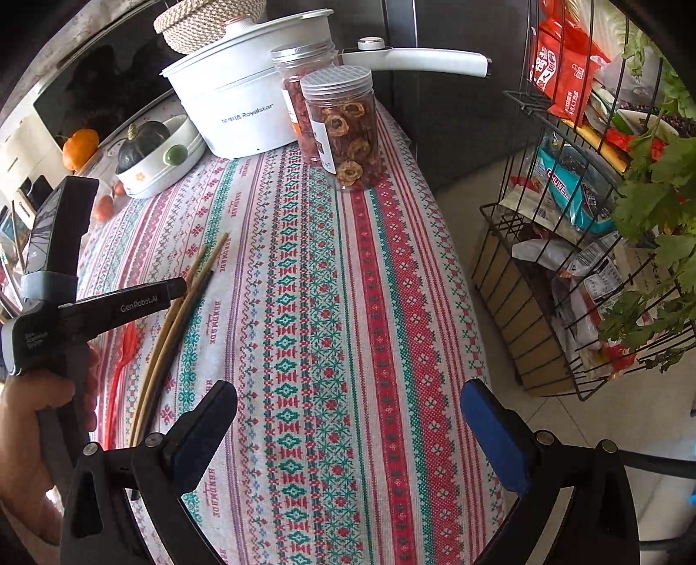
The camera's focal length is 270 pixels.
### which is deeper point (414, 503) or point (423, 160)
Point (423, 160)

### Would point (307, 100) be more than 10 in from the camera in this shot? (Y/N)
N

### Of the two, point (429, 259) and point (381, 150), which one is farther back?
Point (381, 150)

